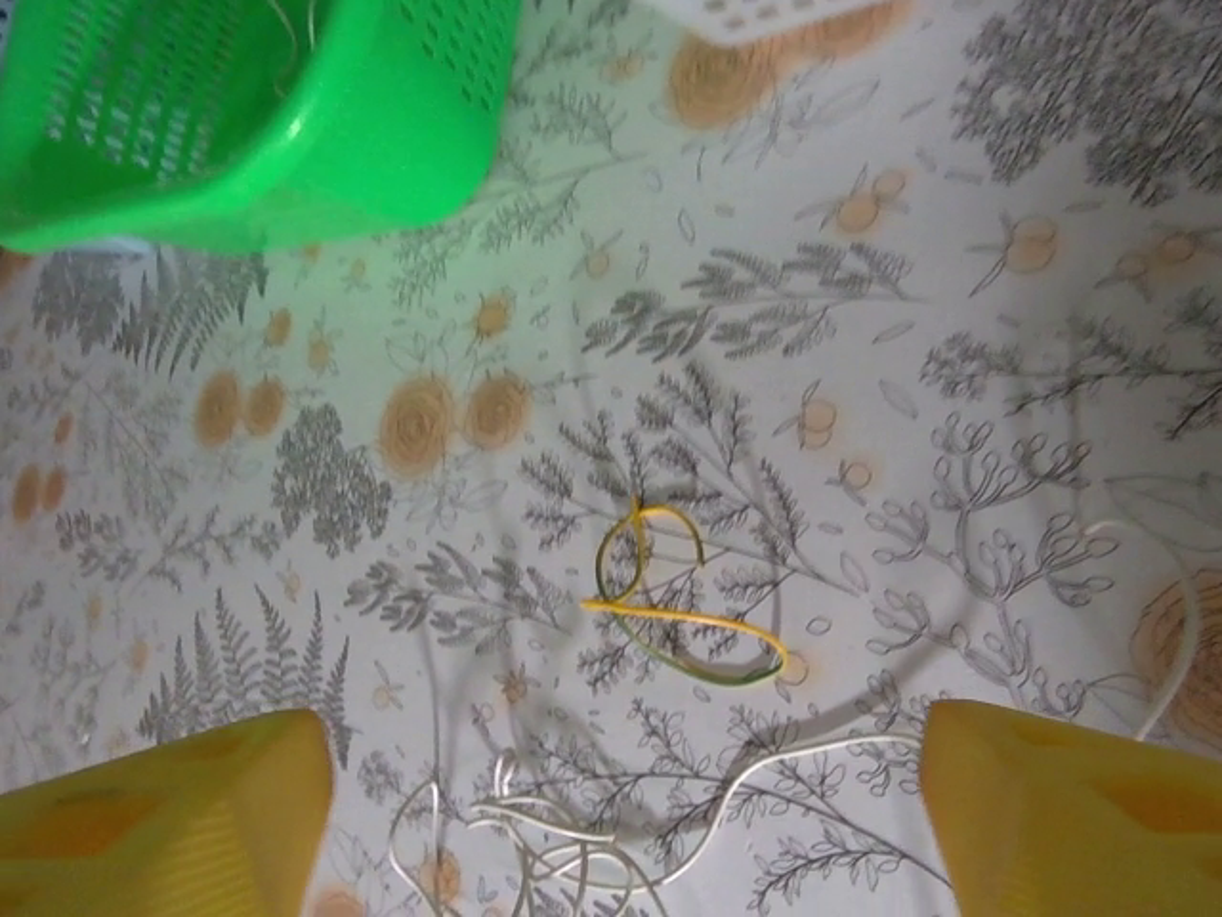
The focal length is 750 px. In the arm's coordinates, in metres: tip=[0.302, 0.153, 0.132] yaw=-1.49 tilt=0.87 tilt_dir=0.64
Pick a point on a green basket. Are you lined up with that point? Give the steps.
Green basket: pixel (163, 119)
Spot straight below the gripper: (869, 697)
Offset right in the picture: about -0.312 m
Offset up in the picture: about 0.283 m
Picture right, in the arm's axes = (cos(yaw), sin(yaw)) = (cos(-1.49), sin(-1.49)) = (0.081, -0.997)
Picture up, in the arm's axes = (-sin(yaw), cos(yaw)) = (0.997, 0.081)
Move = offset right * picture right + offset up * picture up = -0.312 * (0.081, -0.997) + 0.283 * (0.997, 0.081) = (0.257, 0.334) m
New position = tip + move = (0.302, 0.153) + (0.257, 0.334) = (0.559, 0.487) m
Length of the move = sqrt(0.257^2 + 0.334^2) = 0.421 m
Lined up (within 0.02 m)? 0.421 >= 0.02, so no
